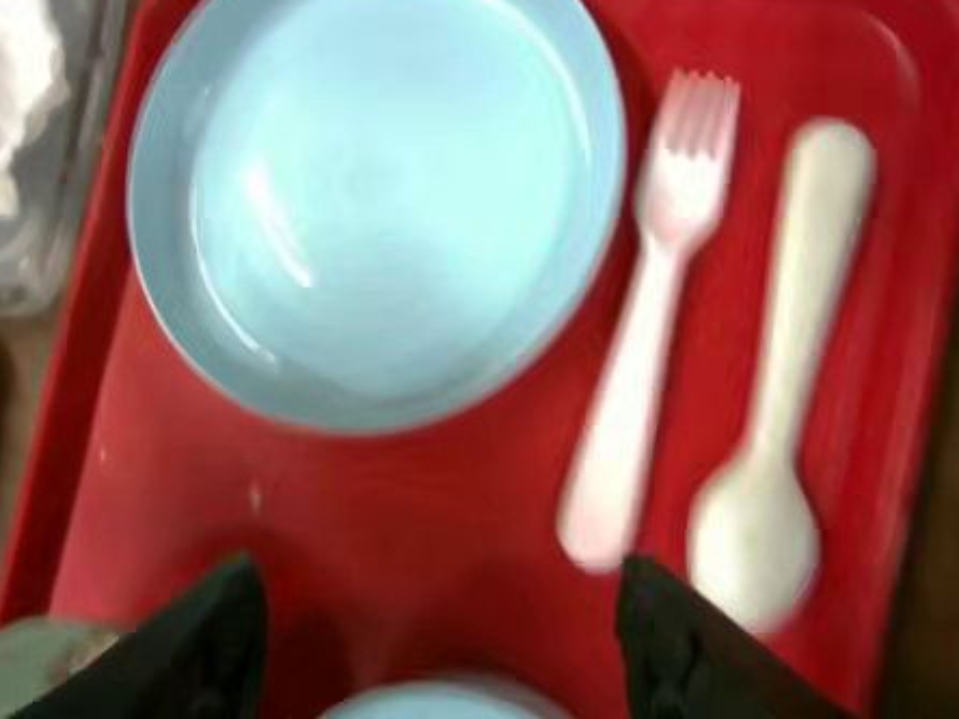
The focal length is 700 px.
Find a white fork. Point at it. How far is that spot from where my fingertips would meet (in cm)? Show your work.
Where the fingertips would meet: at (439, 585), depth ≈ 9.5 cm
White fork: at (642, 374), depth ≈ 22.2 cm
Ahead = object depth − fingertip depth = 22.2 − 9.5 = 12.7 cm
Right of the fingertips ≈ 6.4 cm
Down from the fingertips ≈ -2.0 cm
Total distance = √(ahead² + right² + down²) = √(12.7² + 6.4² + (-2.0)²) = 14.4 cm
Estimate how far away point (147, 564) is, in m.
0.28
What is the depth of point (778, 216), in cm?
22.0
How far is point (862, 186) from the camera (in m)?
0.21
